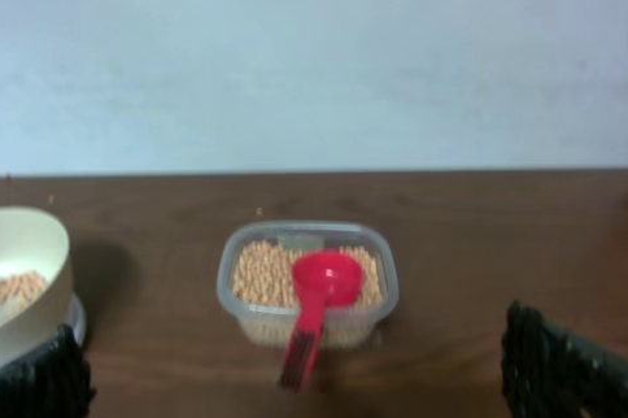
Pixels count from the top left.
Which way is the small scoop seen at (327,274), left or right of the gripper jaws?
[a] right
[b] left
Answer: [a]
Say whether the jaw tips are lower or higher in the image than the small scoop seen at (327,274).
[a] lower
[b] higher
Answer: [a]
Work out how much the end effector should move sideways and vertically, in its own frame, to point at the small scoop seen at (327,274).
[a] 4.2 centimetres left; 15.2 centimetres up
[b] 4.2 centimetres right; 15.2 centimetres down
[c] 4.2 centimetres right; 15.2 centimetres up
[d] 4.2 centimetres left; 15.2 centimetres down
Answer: [b]
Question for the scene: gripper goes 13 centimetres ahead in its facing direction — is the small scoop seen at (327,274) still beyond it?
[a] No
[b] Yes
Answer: [b]
